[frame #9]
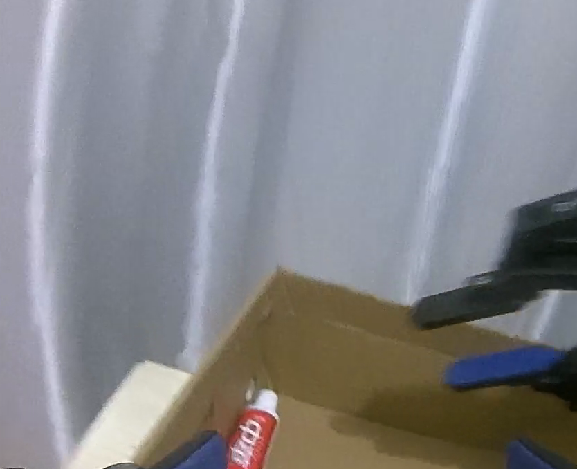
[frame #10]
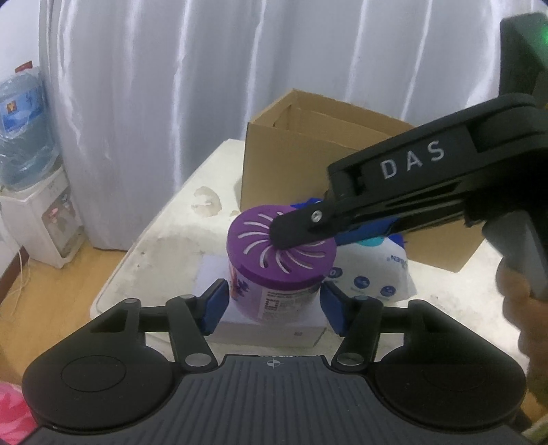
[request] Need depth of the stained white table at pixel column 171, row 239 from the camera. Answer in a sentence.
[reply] Seen from the camera, the stained white table at pixel column 171, row 239 lies at a depth of 26.5 cm.
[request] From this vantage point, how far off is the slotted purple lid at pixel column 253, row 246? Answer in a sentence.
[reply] Seen from the camera, the slotted purple lid at pixel column 253, row 246 lies at a depth of 11.9 cm.
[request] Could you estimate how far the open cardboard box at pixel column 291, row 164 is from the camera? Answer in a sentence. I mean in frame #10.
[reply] Looking through the camera, the open cardboard box at pixel column 291, row 164 is about 24.7 cm away.
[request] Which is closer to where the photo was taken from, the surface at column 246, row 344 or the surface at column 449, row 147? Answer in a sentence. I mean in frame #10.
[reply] Of the surface at column 246, row 344 and the surface at column 449, row 147, nearest the camera position is the surface at column 449, row 147.
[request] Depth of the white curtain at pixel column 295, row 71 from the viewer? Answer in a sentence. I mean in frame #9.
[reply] The distance between the lens and the white curtain at pixel column 295, row 71 is 43.3 cm.
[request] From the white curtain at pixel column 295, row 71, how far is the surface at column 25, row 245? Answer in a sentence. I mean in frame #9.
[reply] Measured in 3D, the distance from the white curtain at pixel column 295, row 71 to the surface at column 25, row 245 is 29.2 cm.
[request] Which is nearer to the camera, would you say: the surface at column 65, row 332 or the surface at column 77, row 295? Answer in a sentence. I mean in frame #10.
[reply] Out of the surface at column 65, row 332 and the surface at column 77, row 295, closest to the camera is the surface at column 65, row 332.
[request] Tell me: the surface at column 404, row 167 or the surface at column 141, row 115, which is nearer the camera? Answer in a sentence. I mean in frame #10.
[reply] Comparing the surface at column 404, row 167 and the surface at column 141, row 115, the smaller distance from the camera belongs to the surface at column 404, row 167.
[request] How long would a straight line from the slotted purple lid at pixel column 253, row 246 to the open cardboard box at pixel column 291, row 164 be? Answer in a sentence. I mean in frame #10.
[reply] distance from the slotted purple lid at pixel column 253, row 246 to the open cardboard box at pixel column 291, row 164 is roughly 15.0 cm
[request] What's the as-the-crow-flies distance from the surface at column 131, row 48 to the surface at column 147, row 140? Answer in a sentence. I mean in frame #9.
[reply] The direct distance between the surface at column 131, row 48 and the surface at column 147, row 140 works out to 8.8 cm.
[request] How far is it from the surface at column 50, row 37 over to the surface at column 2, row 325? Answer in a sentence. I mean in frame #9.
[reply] The 3D distance between the surface at column 50, row 37 and the surface at column 2, row 325 comes to 30.9 cm.
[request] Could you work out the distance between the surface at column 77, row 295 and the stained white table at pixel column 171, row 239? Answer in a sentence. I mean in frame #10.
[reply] The surface at column 77, row 295 and the stained white table at pixel column 171, row 239 sit about 79.7 cm from each other.
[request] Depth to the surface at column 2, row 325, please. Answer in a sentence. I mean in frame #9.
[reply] Looking through the camera, the surface at column 2, row 325 is about 49.6 cm away.
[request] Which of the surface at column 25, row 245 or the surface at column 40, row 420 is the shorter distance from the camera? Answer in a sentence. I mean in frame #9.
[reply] Of the surface at column 25, row 245 and the surface at column 40, row 420, the one in front from the camera's view is the surface at column 25, row 245.
